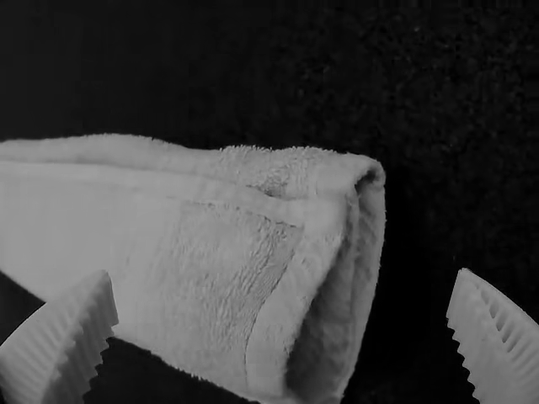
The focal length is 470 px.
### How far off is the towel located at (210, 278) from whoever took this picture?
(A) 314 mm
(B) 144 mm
(B) 144 mm

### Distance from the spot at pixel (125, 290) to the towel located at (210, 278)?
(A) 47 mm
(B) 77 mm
(A) 47 mm

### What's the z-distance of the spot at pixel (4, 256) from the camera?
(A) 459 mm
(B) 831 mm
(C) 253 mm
(C) 253 mm

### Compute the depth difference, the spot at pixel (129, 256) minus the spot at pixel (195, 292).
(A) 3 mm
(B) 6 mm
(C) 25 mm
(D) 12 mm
(C) 25 mm

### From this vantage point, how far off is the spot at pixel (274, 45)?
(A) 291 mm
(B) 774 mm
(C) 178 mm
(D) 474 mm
(C) 178 mm

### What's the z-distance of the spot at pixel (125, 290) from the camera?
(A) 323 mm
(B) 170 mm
(B) 170 mm

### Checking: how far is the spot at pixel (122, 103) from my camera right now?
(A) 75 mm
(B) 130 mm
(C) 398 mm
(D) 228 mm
(D) 228 mm

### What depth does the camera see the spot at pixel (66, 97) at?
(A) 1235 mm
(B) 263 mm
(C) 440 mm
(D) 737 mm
(B) 263 mm

